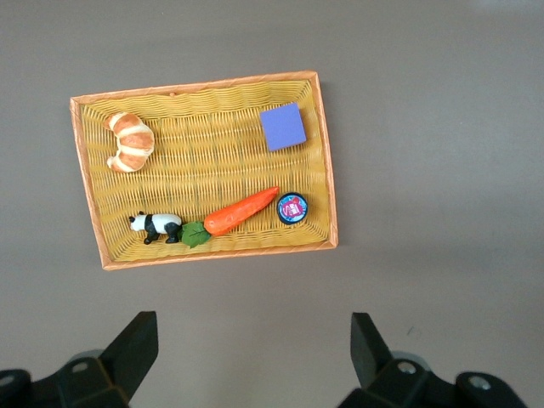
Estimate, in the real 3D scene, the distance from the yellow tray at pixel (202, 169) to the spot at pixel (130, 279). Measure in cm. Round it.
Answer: about 25 centimeters
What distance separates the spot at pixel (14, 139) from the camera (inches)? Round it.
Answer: about 23 inches
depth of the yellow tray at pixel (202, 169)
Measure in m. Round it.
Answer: about 0.58 meters
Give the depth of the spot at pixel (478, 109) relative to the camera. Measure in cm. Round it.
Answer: about 57 centimeters
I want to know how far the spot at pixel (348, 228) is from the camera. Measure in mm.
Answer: about 598 millimeters
